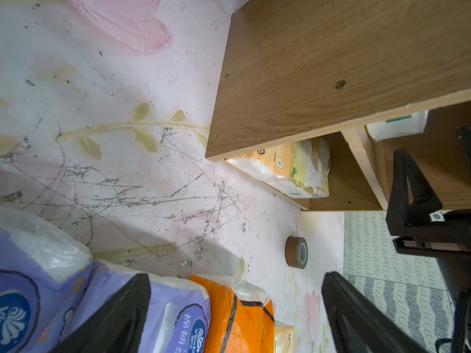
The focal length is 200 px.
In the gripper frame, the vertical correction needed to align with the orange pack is 11.0 cm down.
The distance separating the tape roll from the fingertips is 33.0 cm.
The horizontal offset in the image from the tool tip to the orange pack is 0.4 cm right.
